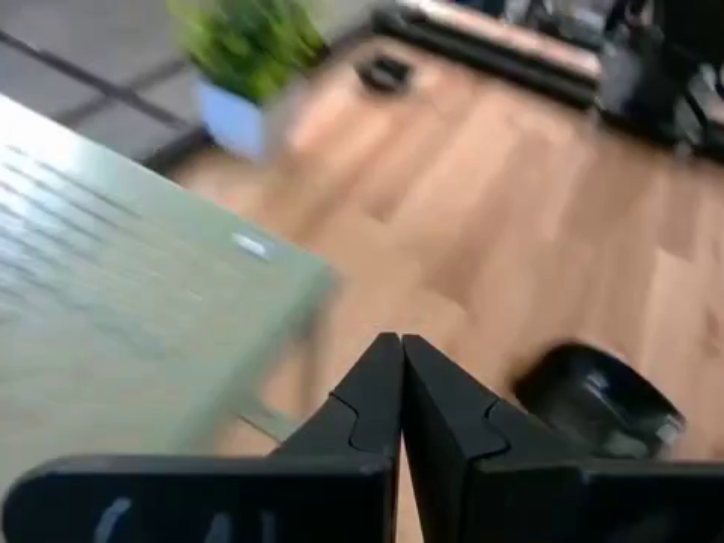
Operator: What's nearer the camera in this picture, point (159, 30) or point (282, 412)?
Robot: point (282, 412)
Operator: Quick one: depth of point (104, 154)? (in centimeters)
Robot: 20.4
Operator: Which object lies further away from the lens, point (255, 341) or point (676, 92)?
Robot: point (676, 92)
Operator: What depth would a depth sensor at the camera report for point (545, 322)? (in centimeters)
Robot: 37.5
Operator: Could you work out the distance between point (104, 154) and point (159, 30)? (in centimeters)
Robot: 269.9
